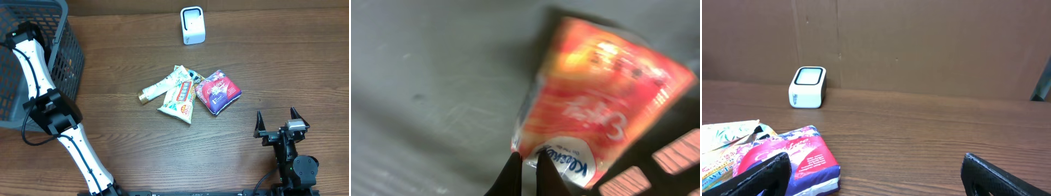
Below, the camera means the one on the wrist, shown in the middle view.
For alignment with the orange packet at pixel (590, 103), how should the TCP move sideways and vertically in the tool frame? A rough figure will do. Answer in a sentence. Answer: The offset is 36 mm to the right and 28 mm up.
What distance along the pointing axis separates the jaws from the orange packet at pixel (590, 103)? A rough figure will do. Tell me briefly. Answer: 14 mm along the approach axis.
